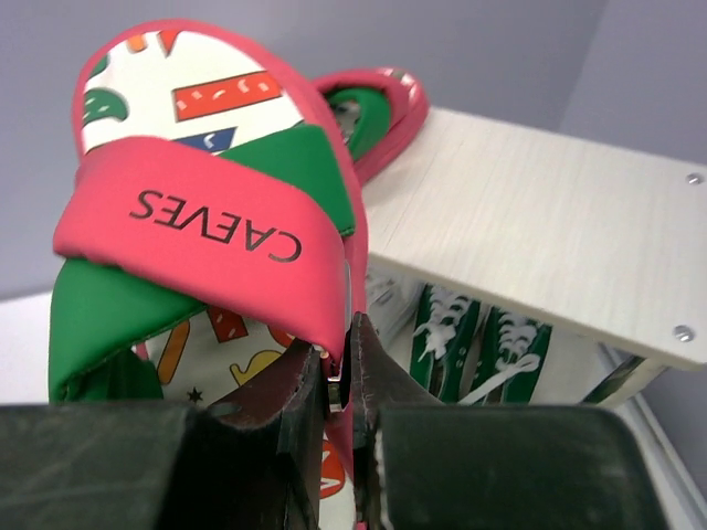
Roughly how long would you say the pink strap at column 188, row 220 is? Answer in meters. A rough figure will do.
0.08m
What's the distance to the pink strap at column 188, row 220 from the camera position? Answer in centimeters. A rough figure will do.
11cm
